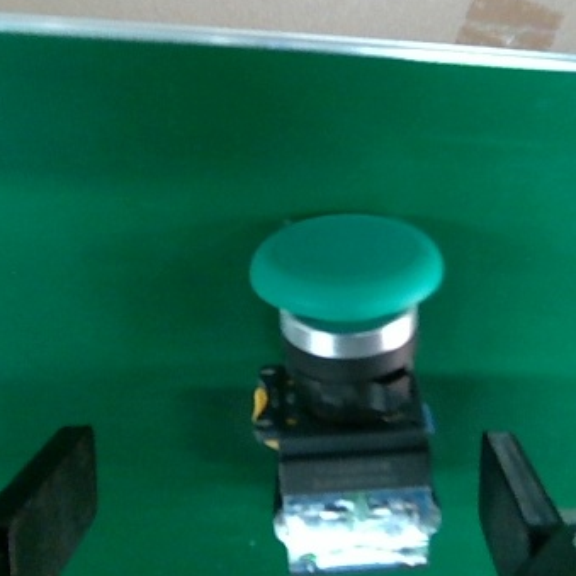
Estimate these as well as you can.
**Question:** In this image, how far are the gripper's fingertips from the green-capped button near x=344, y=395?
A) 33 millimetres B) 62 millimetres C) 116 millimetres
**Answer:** A) 33 millimetres

